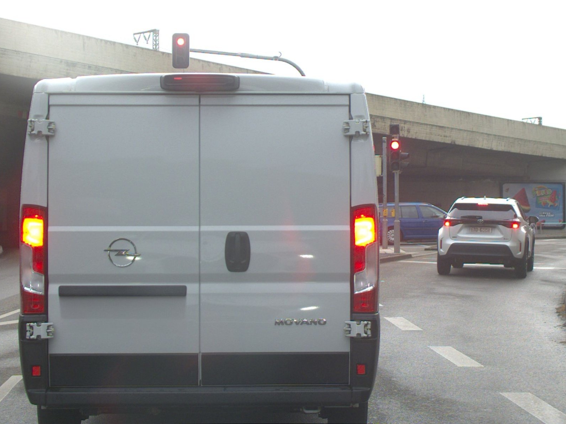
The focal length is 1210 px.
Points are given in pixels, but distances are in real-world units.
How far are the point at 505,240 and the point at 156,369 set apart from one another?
17488 millimetres

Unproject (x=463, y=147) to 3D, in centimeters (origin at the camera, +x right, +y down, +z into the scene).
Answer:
(950, -335, 6387)

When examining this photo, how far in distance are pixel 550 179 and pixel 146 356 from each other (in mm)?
67381

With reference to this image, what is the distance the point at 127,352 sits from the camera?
6.69 metres

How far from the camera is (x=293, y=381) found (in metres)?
6.66

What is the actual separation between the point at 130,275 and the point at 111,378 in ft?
1.86

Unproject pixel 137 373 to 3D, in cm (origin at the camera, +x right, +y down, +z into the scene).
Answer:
(-79, 88, 659)

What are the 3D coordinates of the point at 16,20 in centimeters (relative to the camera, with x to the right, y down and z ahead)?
(-843, -603, 3825)

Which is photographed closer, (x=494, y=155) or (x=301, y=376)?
(x=301, y=376)

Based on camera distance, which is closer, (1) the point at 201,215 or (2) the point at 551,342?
(1) the point at 201,215

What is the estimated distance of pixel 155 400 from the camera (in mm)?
6614

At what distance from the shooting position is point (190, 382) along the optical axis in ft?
21.7

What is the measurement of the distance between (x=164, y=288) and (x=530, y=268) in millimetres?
17551

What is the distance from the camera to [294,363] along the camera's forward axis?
22.0ft

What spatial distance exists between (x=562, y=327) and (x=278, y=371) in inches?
346

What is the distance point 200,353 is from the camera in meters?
6.67

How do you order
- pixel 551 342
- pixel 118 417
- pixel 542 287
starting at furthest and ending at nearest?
pixel 542 287 → pixel 551 342 → pixel 118 417

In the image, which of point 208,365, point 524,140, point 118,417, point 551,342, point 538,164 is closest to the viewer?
point 208,365

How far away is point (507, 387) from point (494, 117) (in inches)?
2129

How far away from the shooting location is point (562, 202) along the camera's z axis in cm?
7182

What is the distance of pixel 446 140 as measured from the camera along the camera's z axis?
194ft

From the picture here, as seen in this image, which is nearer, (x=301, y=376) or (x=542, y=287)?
(x=301, y=376)

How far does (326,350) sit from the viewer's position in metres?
6.73
